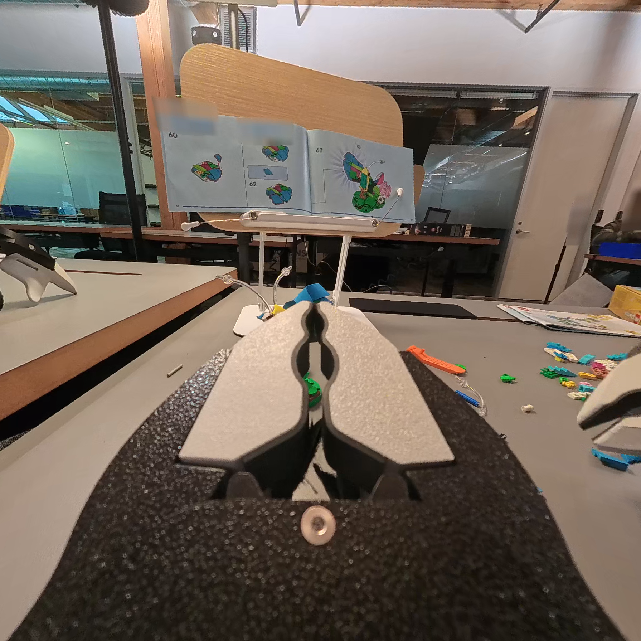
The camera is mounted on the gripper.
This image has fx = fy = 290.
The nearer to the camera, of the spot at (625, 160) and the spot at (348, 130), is the spot at (348, 130).
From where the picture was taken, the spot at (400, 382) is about 0.08 m away.
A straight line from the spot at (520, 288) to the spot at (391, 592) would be 4.88 m long.
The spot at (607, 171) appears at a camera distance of 3.57 m.
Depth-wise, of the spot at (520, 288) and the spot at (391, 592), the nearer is the spot at (391, 592).
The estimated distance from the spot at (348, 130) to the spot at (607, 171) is 4.84 m.
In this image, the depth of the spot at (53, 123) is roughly 3.63 m.
